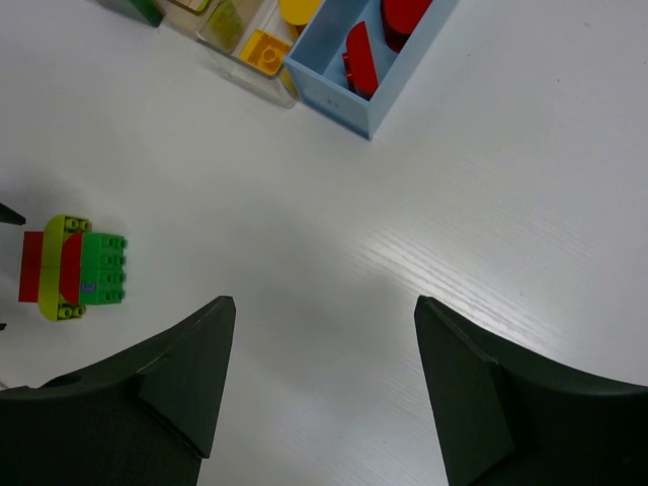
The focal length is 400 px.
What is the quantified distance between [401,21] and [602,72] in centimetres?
17.6

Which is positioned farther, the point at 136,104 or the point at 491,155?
the point at 136,104

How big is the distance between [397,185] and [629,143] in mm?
193

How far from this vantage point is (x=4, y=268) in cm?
38.7

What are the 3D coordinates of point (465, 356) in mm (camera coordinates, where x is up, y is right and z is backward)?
(-26, 32, -96)

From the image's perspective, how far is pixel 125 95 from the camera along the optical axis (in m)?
0.385

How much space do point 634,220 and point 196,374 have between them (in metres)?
0.358

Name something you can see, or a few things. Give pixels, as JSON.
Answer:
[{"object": "blue bin", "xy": [349, 86]}]

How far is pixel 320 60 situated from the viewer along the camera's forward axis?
1.108 feet

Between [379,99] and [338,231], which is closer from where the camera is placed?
[379,99]

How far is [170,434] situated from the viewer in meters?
0.089

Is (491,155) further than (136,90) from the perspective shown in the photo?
No

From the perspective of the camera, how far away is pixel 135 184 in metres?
0.377

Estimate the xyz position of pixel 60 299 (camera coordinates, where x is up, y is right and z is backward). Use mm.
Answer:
(-45, -239, -347)

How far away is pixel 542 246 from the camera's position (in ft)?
1.072

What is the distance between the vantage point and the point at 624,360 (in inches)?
12.31

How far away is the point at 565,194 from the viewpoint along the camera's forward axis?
12.89 inches

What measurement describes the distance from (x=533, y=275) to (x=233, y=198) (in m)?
0.267
